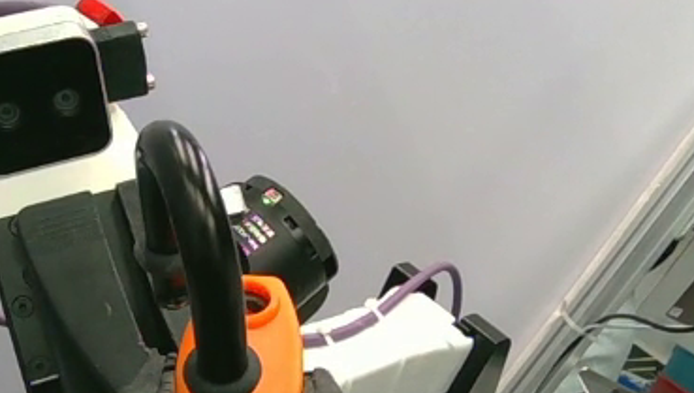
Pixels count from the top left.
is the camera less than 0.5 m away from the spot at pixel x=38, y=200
Yep.
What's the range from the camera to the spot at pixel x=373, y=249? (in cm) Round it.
78 cm.
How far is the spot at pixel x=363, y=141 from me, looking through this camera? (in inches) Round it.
Close to 30 in.
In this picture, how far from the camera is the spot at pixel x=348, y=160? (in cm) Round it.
76 cm from the camera.
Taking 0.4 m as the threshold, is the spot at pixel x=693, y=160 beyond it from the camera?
Yep.
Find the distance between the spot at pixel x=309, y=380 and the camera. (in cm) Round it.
About 13 cm from the camera.
